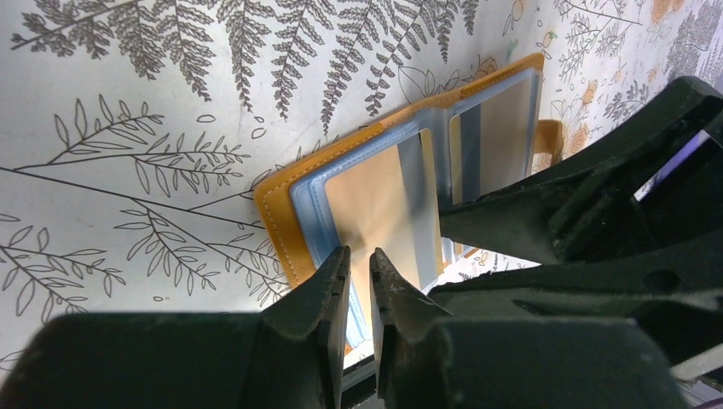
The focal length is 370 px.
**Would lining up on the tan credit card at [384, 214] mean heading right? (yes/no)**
Yes

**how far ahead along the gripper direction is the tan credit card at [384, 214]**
1.7 centimetres

